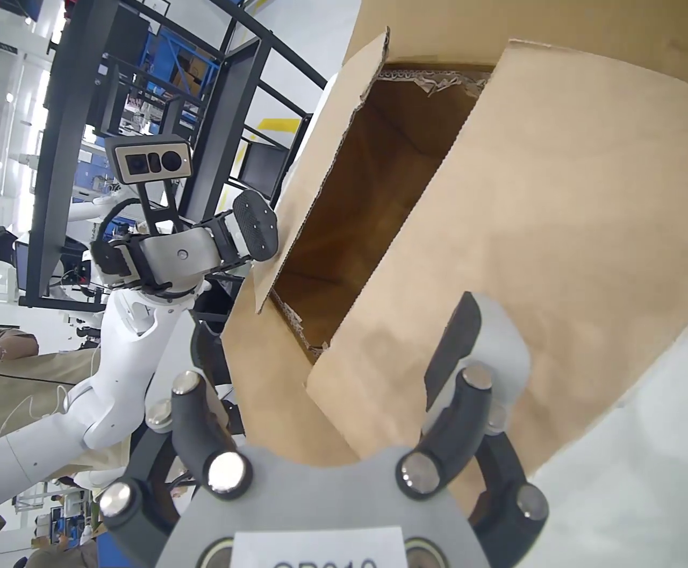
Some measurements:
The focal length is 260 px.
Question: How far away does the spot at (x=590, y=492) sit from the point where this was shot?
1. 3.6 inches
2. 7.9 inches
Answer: 2.

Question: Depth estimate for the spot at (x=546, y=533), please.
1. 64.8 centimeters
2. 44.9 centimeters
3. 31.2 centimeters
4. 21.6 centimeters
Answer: 4.

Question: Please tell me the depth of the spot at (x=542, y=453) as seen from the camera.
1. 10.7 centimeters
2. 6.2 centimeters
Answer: 1.

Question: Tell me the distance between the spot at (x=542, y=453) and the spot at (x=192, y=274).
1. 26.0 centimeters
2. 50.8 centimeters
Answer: 1.

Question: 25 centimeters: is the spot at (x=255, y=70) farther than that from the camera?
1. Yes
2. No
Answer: 1.

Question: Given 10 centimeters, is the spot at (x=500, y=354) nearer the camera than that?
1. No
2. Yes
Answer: 2.

